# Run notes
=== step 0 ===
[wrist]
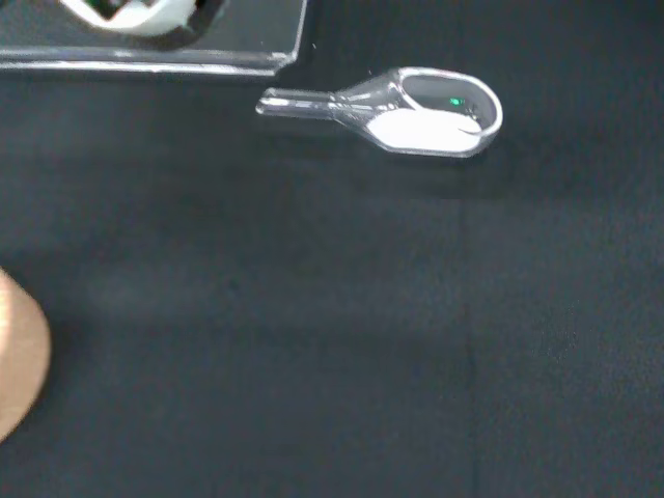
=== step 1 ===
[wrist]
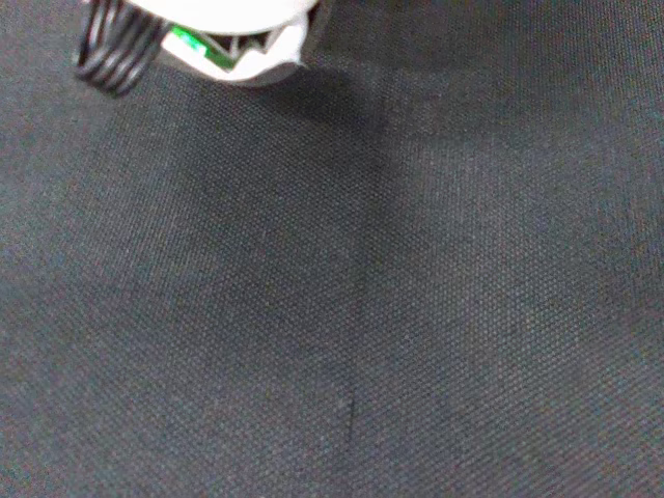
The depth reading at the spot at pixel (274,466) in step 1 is 9 cm.
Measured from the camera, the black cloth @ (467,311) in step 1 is 10 cm away.
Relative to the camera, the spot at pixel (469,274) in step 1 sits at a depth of 11 cm.
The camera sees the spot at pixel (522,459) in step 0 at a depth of 21 cm.
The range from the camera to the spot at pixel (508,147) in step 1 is 12 cm.
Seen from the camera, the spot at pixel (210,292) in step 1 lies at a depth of 11 cm.
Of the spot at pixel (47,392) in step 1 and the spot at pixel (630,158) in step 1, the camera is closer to the spot at pixel (47,392) in step 1.
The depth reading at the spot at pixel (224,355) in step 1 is 10 cm.
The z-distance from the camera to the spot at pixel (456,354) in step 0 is 23 cm.
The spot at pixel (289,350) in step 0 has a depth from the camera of 23 cm.
